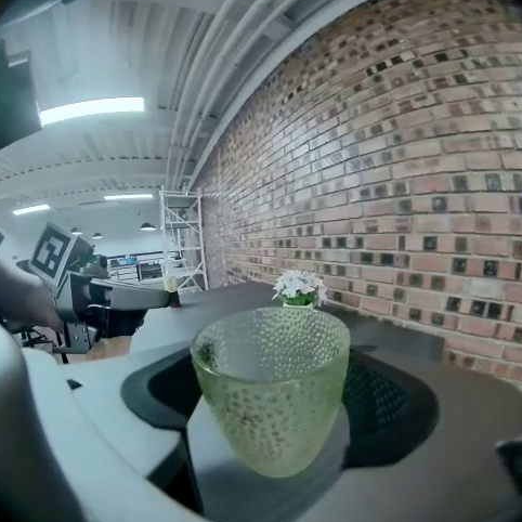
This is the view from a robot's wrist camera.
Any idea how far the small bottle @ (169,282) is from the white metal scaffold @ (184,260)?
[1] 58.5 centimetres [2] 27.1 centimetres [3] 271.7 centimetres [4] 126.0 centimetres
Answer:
3
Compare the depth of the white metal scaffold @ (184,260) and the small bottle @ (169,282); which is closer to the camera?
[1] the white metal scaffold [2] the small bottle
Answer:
2
